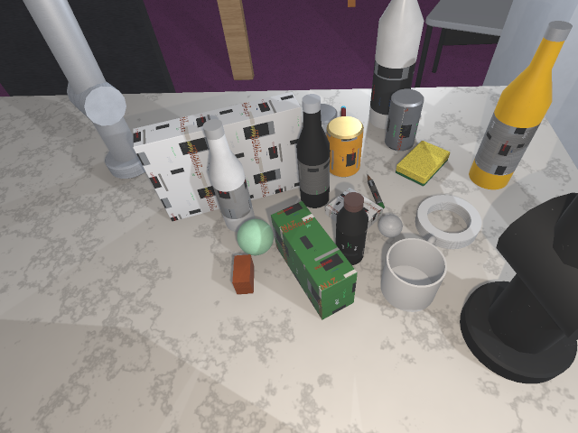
excess range of the marker near [375, 192] relative to the block near [243, 274] (millimeters): 131
the bottle near [352, 227] distance from viewpoint (millimeters): 553
the spot at [349, 194] ↔ the box near [247, 136] distance (millimeters): 217
the box near [247, 136] depth value (millimeters): 634
spatial distance the bottle near [352, 227] to the block near [243, 274] (millimeters): 196
the spot at [438, 253] depth value (millimeters): 547
